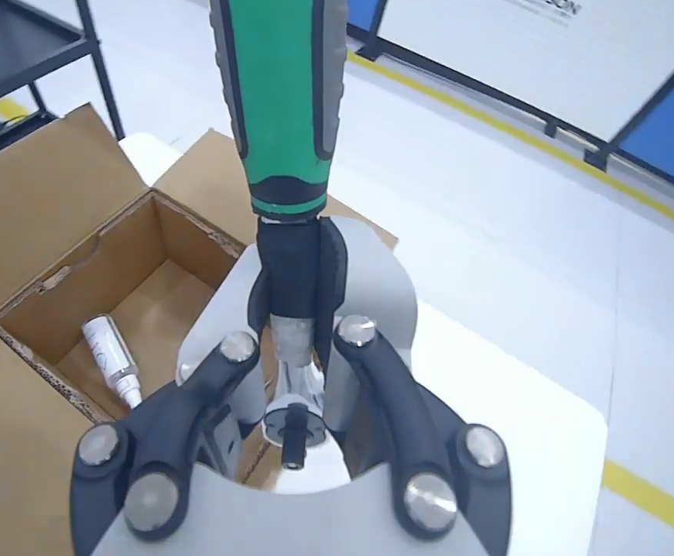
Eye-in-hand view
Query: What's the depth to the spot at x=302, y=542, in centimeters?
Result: About 5.7 centimeters.
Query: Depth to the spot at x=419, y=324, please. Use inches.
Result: 24.3 inches.
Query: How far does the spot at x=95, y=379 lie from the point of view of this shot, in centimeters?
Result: I'd say 47.7 centimeters.
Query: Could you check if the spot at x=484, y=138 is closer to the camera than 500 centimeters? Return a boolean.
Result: true
